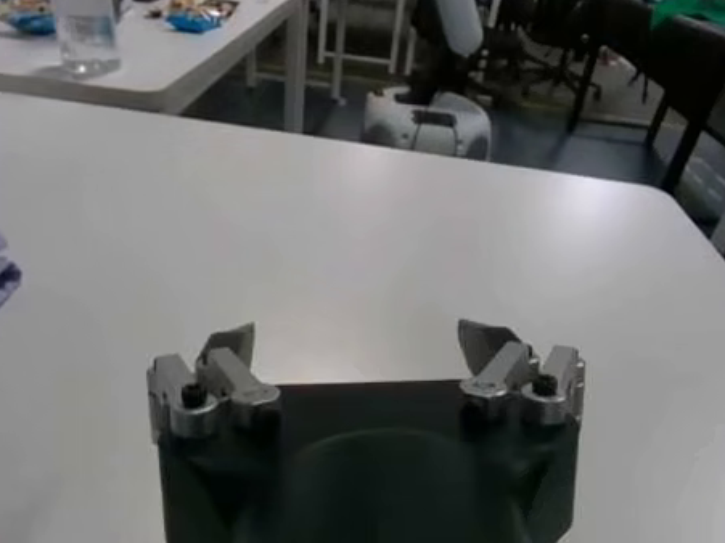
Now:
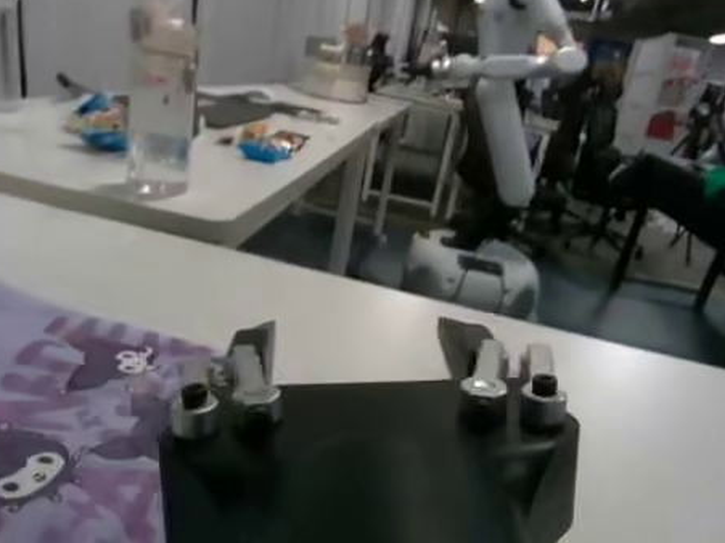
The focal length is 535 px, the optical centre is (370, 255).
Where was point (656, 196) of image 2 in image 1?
[608, 33]
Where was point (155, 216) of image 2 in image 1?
[93, 92]
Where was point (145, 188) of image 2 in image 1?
[81, 68]
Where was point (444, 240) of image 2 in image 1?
[398, 96]
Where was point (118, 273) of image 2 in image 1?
[68, 141]
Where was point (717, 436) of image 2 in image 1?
[542, 218]
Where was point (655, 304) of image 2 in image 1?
[607, 142]
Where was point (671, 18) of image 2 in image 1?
out of view
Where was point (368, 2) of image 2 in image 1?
out of view
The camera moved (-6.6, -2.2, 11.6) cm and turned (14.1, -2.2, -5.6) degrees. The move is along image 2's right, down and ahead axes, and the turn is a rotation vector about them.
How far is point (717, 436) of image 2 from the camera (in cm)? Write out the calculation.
Same point in image 1: (542, 218)
Lens distortion: small
Corrected for the turn = (542, 218) rotated by (-14.1, 2.2, 5.6) degrees = (565, 370)
Parallax in x = 565 - 717 = -152 px
Pixels from centre = 565 - 370 = 195 px
Depth = (focal length × move right - pixels from centre × move ahead) / parallax = (535 × (-6.6) - 195 × 11.6) / (-152) = (-3531 - 2262) / (-152) = -5793 / (-152) = 38.1 cm
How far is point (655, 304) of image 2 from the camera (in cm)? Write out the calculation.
Same point in image 1: (607, 142)
Lens distortion: small
Corrected for the turn = (607, 142) rotated by (-14.1, 2.2, 5.6) degrees = (632, 299)
Parallax in x = 632 - 655 = -23 px
Pixels from centre = 632 - 370 = 262 px
Depth = (focal length × move right - pixels from centre × move ahead) / parallax = (535 × (-6.6) - 262 × 11.6) / (-23) = (-3531 - 3039.2) / (-23) = -6570.2 / (-23) = 285.7 cm
